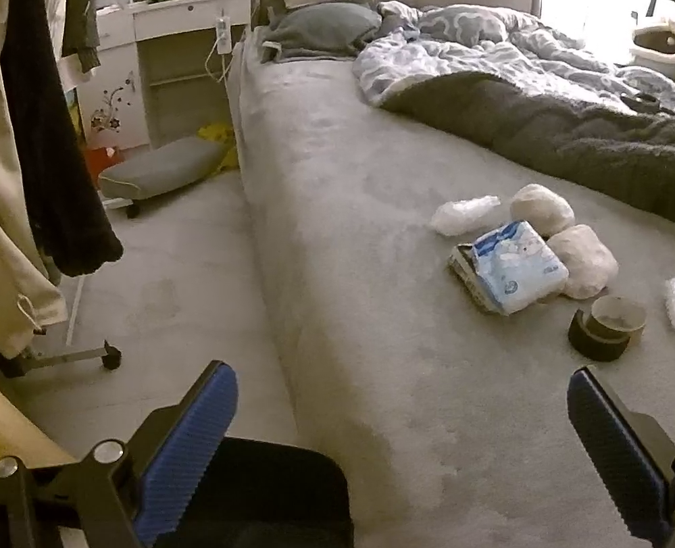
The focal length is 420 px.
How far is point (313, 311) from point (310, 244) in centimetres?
8.6

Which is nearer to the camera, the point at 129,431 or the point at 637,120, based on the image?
the point at 637,120

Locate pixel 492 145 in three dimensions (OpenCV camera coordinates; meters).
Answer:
(0.225, -0.189, 0.560)

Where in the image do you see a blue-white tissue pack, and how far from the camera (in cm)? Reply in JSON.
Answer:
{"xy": [517, 269], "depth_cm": 28.2}

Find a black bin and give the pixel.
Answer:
[261, 532]

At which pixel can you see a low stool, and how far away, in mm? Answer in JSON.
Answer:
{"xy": [167, 171], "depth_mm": 1310}

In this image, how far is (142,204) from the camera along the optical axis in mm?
1332

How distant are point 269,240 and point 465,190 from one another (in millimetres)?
316

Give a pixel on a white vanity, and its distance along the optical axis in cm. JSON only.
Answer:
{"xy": [187, 26], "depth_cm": 133.1}

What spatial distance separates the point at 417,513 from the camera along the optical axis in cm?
21.6

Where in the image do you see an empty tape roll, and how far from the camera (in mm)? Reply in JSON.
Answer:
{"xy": [608, 326], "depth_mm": 256}

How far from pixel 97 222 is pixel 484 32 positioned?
1469 mm

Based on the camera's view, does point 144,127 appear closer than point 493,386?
No

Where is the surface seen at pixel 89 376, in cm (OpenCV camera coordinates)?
(-55.3, 22.7, 77.8)

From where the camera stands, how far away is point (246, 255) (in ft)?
3.58

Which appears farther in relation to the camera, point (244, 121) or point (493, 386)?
point (244, 121)

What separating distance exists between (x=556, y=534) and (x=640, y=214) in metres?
0.42

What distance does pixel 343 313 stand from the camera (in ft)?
1.15

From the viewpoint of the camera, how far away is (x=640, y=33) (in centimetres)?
137.1

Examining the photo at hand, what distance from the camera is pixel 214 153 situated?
146.7 centimetres

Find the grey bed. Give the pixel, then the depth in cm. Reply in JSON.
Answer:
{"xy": [403, 411], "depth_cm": 26.3}

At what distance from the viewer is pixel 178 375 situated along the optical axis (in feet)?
2.61

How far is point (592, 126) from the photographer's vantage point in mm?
504
